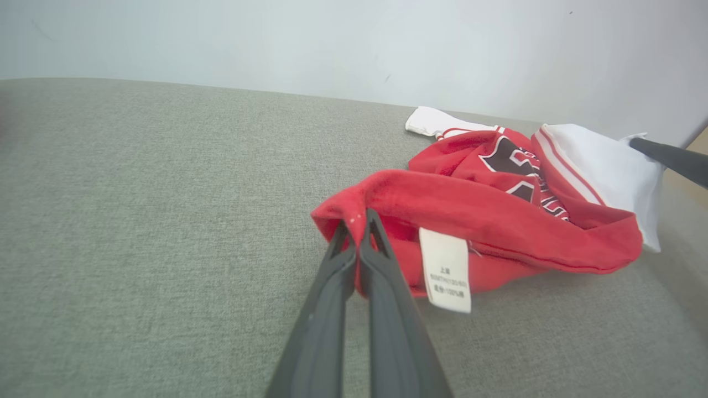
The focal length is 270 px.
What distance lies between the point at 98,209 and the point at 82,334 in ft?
0.27

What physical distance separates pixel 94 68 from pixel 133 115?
1.090 feet

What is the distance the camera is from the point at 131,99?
10.75 inches

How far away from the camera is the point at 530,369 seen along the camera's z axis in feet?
0.51

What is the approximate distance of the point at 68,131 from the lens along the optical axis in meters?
0.21

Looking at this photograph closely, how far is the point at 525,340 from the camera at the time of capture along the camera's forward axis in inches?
6.56

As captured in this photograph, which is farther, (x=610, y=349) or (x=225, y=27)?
(x=225, y=27)

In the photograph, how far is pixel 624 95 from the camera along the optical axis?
0.73m

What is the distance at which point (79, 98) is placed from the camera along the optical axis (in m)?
0.26

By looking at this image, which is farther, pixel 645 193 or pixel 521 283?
pixel 645 193

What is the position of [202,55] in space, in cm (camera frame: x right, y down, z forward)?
(-27.0, -27.7, 45.7)

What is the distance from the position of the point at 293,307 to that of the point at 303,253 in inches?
1.38

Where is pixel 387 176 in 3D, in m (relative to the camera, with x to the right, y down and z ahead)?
(0.016, -0.017, 0.127)

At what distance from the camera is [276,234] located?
176 millimetres

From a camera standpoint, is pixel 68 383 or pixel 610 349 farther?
pixel 610 349

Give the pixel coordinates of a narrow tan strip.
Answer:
[698,145]

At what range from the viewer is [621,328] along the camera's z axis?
187 mm

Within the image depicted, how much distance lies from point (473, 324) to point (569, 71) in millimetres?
787
